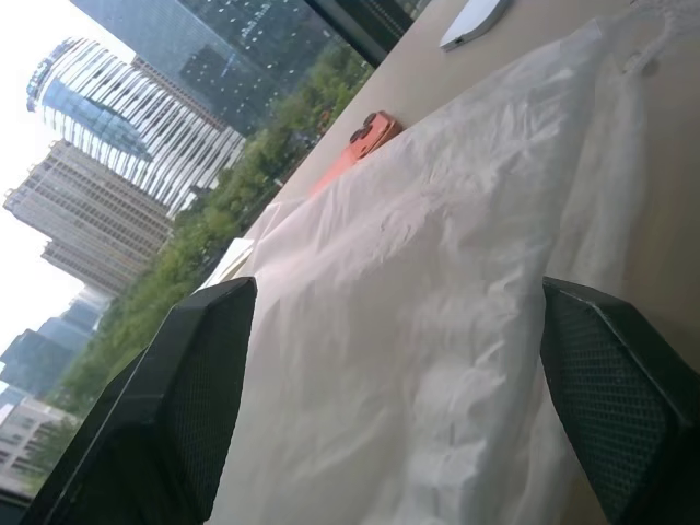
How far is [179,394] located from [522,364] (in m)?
0.06

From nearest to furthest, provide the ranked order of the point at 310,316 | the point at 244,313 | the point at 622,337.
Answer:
the point at 622,337, the point at 244,313, the point at 310,316

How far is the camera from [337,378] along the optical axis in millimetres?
122

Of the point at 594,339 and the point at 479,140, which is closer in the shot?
the point at 594,339

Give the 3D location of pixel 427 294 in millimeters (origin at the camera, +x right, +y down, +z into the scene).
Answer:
(20, 8, 114)

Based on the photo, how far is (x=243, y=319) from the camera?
3.65 inches

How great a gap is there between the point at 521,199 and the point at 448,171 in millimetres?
45

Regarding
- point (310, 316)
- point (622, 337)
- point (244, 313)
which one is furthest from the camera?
point (310, 316)

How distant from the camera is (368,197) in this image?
7.38 inches

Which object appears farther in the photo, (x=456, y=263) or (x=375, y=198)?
(x=375, y=198)

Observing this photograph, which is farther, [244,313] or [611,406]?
[244,313]

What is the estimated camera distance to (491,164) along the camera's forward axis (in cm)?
12.8

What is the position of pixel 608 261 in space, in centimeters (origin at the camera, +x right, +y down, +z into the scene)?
(5.7, 0.0, 9.5)

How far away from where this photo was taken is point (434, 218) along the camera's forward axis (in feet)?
0.41

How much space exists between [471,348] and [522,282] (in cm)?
1.8

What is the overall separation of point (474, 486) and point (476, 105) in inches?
5.47

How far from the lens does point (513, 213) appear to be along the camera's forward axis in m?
0.11

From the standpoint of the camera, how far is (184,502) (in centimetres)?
6.3

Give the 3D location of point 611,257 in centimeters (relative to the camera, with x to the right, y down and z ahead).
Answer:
(5.8, -0.1, 9.6)

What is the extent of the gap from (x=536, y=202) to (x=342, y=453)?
7.7 centimetres

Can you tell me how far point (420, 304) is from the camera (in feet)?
0.37

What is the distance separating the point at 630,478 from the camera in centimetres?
6.2
